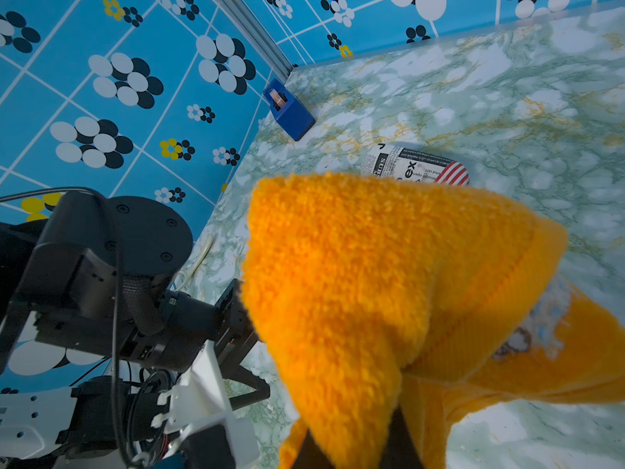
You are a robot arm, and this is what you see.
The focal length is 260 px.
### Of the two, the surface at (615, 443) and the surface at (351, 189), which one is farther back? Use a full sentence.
From the camera's viewpoint, the farther of the surface at (615, 443) and the surface at (351, 189) is the surface at (615, 443).

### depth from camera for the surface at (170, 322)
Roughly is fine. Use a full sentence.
From the look of it, the surface at (170, 322) is 0.23 m from the camera.

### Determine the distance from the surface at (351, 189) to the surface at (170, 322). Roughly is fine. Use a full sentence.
As the crow flies, the surface at (351, 189) to the surface at (170, 322) is 0.23 m.

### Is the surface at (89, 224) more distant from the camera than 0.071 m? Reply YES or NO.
YES

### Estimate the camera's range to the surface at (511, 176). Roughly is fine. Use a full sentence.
The surface at (511, 176) appears at a camera distance of 0.27 m.

